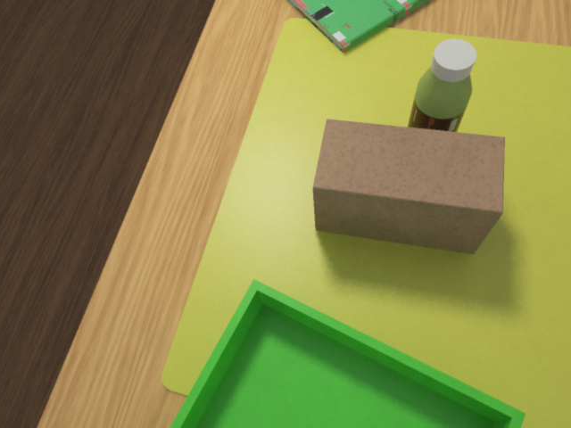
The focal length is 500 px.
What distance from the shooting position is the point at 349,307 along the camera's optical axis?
16.81 inches

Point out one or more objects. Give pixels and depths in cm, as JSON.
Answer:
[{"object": "bottle", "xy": [444, 87], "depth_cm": 38.9}, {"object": "box", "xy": [409, 185], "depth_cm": 37.9}]

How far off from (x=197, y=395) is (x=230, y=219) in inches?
6.63

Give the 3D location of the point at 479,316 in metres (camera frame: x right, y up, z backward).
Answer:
(0.158, -0.084, -0.416)

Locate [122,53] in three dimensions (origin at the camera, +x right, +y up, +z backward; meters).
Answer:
(-0.587, 0.582, -1.765)

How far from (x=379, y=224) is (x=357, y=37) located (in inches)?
9.19

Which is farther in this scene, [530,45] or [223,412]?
[530,45]

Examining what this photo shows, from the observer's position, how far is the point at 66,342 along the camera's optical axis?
131.7cm

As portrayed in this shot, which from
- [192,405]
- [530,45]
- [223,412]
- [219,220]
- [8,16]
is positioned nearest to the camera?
[192,405]

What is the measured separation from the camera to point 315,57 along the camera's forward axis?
55.0 cm

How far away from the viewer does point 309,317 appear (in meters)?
0.389

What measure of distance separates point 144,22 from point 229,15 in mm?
1396

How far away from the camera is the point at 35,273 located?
1.414 metres

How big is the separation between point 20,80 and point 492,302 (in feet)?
6.015

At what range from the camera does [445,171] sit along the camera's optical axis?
38.2cm

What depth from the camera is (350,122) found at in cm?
40.8

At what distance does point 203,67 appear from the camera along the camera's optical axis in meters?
0.560

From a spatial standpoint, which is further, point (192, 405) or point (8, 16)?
point (8, 16)
